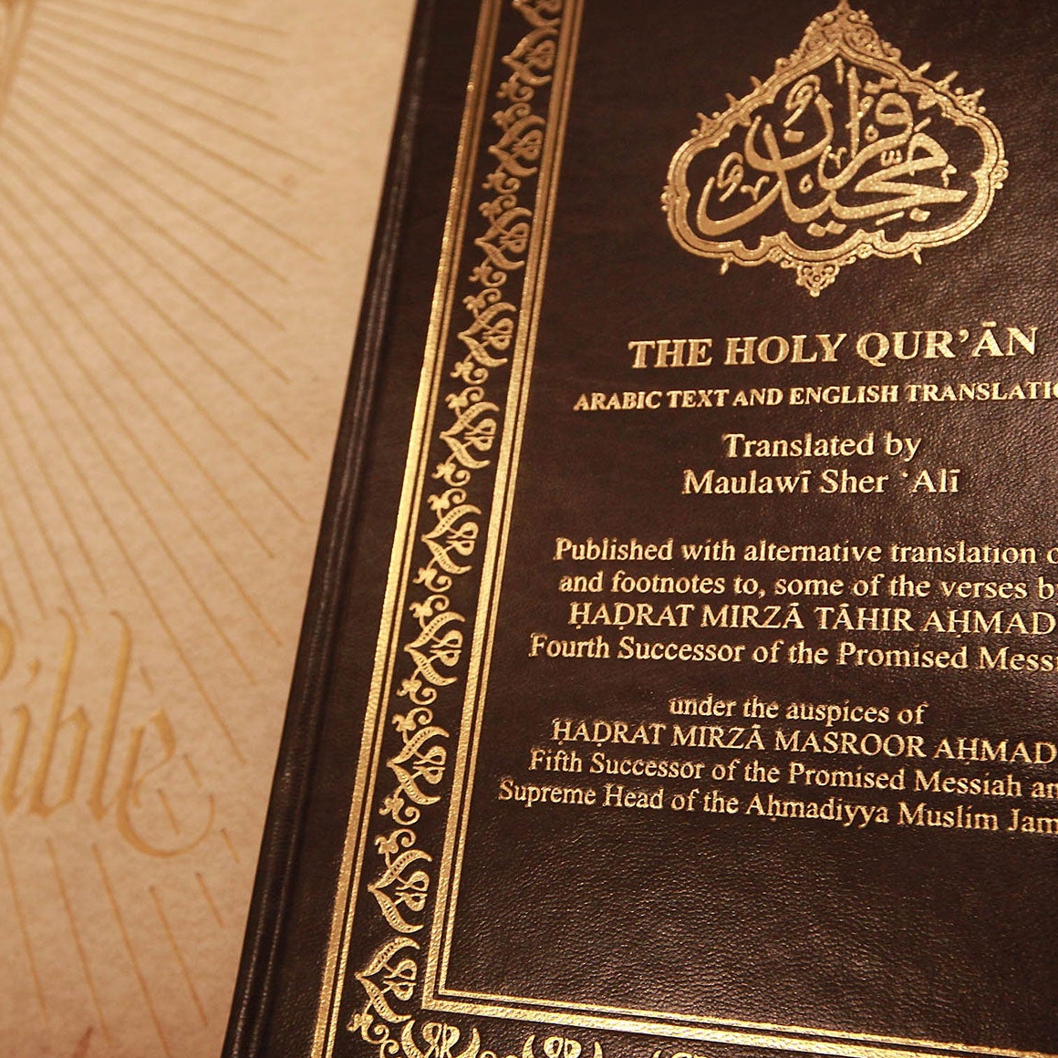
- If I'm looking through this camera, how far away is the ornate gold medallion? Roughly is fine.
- Measured from the camera, the ornate gold medallion is 370 mm away.
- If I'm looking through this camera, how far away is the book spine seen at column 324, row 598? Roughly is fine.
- Measured from the camera, the book spine seen at column 324, row 598 is 367 mm away.
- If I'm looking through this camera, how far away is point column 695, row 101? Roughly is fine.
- Measured from the camera, point column 695, row 101 is 385 mm away.
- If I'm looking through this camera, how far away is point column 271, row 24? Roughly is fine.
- Measured from the camera, point column 271, row 24 is 457 mm away.
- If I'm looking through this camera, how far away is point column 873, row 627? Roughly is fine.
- Measured from the camera, point column 873, row 627 is 335 mm away.
